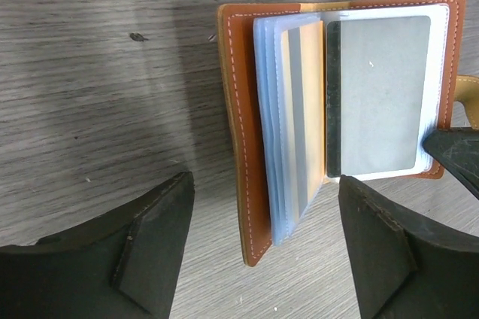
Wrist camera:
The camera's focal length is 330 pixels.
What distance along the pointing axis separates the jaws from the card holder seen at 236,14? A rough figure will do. 0.03m
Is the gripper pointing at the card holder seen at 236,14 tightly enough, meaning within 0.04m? no
